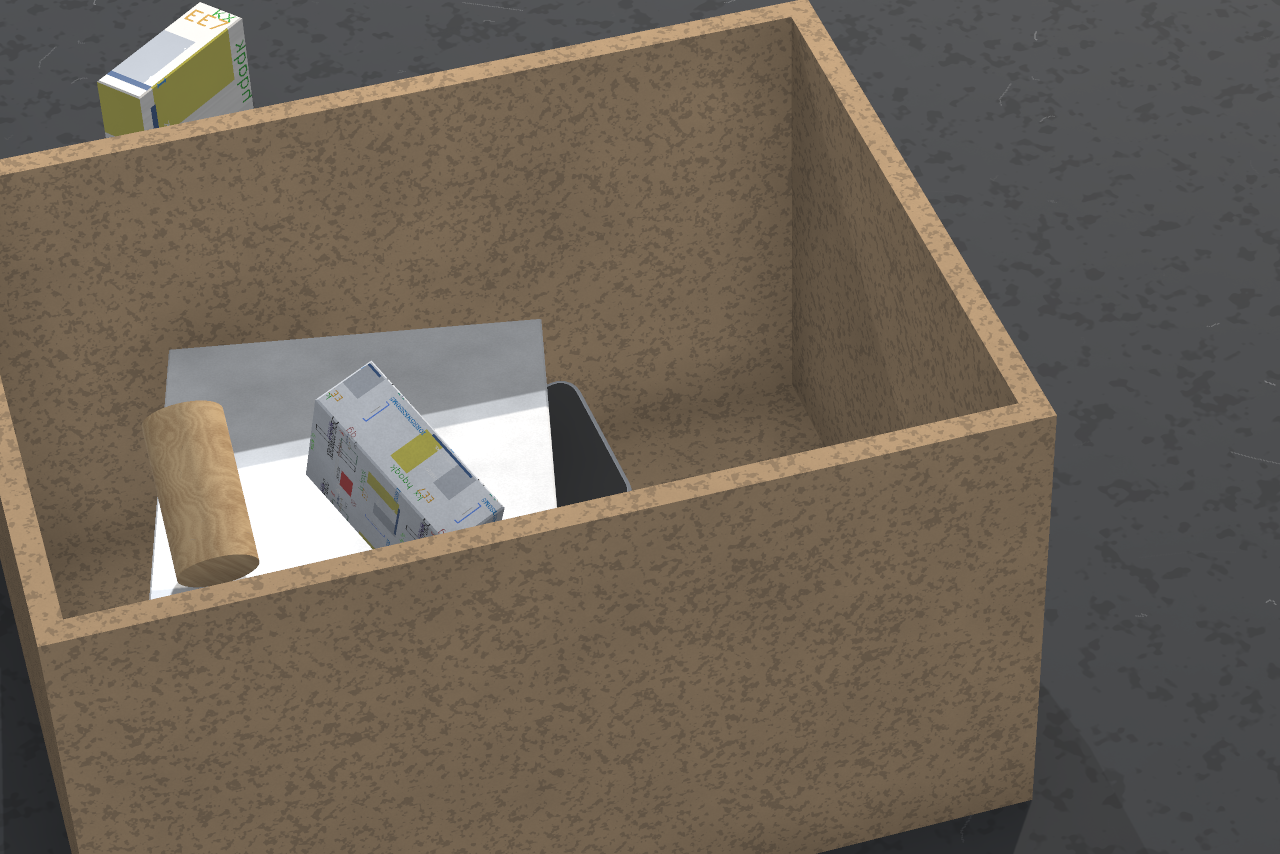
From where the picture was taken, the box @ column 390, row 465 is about 1.36 m away.
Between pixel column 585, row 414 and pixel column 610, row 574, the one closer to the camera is pixel column 610, row 574.
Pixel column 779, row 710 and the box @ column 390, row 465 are 0.20 m apart.
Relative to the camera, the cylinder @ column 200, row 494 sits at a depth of 1.41 m.
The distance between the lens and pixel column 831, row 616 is 1.41 m.
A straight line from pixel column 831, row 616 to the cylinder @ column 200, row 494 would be 0.26 m long.
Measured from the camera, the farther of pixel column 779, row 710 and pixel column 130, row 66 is pixel column 130, row 66.
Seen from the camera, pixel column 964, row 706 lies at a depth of 1.47 m.
